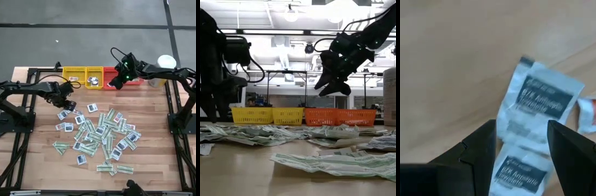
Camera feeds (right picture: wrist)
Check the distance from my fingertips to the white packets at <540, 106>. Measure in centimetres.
Roughly 2.4 centimetres.
